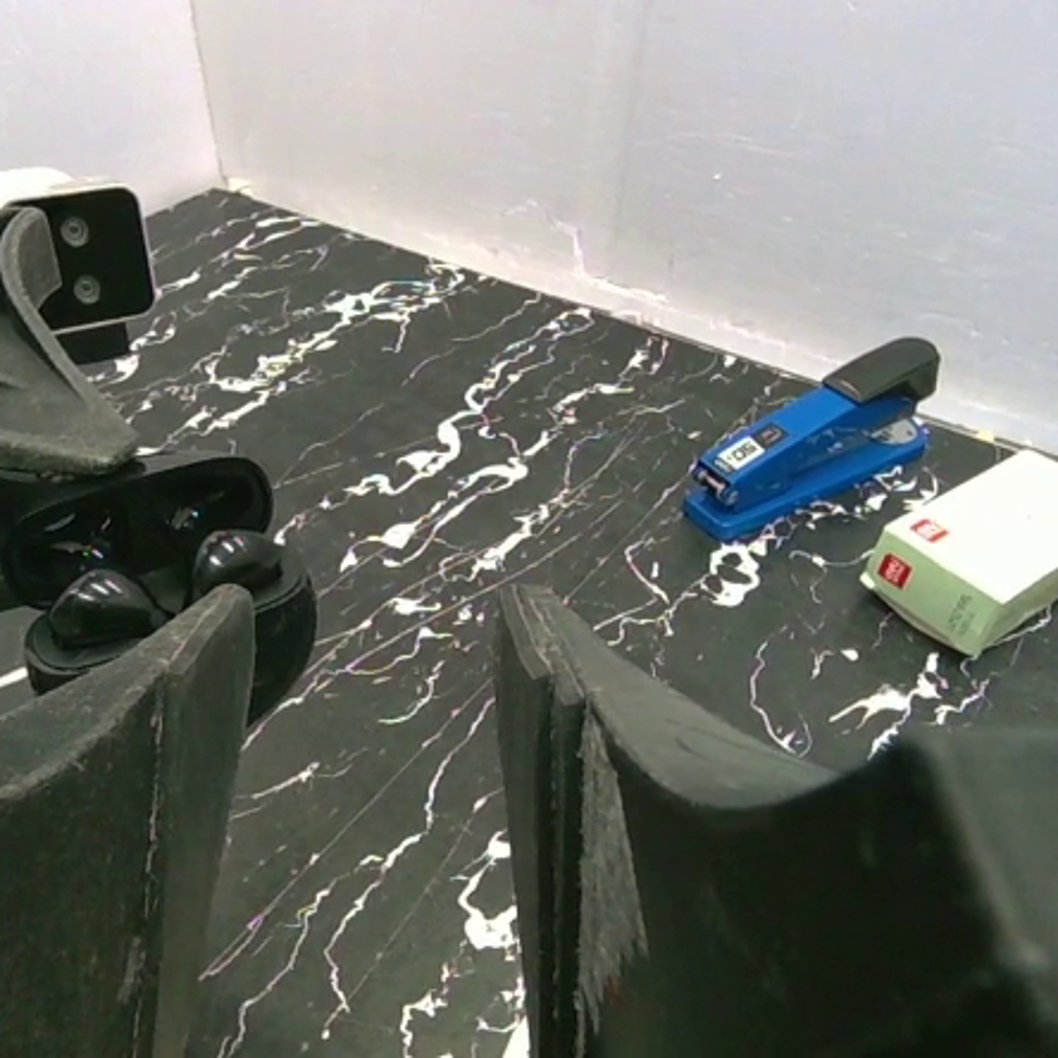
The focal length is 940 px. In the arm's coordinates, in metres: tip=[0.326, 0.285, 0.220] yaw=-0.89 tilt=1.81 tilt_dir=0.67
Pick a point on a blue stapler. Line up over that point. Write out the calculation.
Blue stapler: pixel (847, 432)
Where the gripper would land: below the picture
Gap right in the picture ≈ 0.220 m
Gap up in the picture ≈ 0.278 m
Picture right, in the arm's axes = (cos(yaw), sin(yaw)) = (cos(-0.89), sin(-0.89)) = (0.629, -0.777)
Picture up, in the arm's axes = (-sin(yaw), cos(yaw)) = (0.777, 0.629)
Move = gap right × picture right + gap up × picture up = 0.220 × (0.629, -0.777) + 0.278 × (0.777, 0.629) = (0.354, 0.004) m
New position = tip + move = (0.326, 0.285) + (0.354, 0.004) = (0.680, 0.289) m
Distance to move = √(0.354² + 0.004²) = 0.354 m
Lined up to begin with (within 0.02 m)? 0.354 ≥ 0.02, so no
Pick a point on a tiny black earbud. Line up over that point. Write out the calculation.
Tiny black earbud: pixel (244, 558)
Where the gripper would land: below the picture
Gap right in the picture ≈ -0.022 m
Gap up in the picture ≈ 0.013 m
Picture right, in the arm's axes = (cos(yaw), sin(yaw)) = (cos(-0.89), sin(-0.89)) = (0.629, -0.777)
Picture up, in the arm's axes = (-sin(yaw), cos(yaw)) = (0.777, 0.629)
Move = gap right × picture right + gap up × picture up = -0.022 × (0.629, -0.777) + 0.013 × (0.777, 0.629) = (-0.004, 0.025) m
New position = tip + move = (0.326, 0.285) + (-0.004, 0.025) = (0.322, 0.310) m
Distance to move = √((-0.004)² + 0.025²) = 0.025 m
Lined up to begin with (within 0.02 m)? 0.025 ≥ 0.02, so no
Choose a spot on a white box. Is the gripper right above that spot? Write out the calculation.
White box: pixel (990, 551)
Where the gripper would land: below the picture
Gap right in the picture ≈ 0.243 m
Gap up in the picture ≈ 0.182 m
Picture right, in the arm's axes = (cos(yaw), sin(yaw)) = (cos(-0.89), sin(-0.89)) = (0.629, -0.777)
Picture up, in the arm's axes = (-sin(yaw), cos(yaw)) = (0.777, 0.629)
Move = gap right × picture right + gap up × picture up = 0.243 × (0.629, -0.777) + 0.182 × (0.777, 0.629) = (0.294, -0.074) m
New position = tip + move = (0.326, 0.285) + (0.294, -0.074) = (0.620, 0.211) m
Distance to move = √(0.294² + (-0.074)²) = 0.303 m
Lined up (within 0.02 m)? 0.303 ≥ 0.02, so no
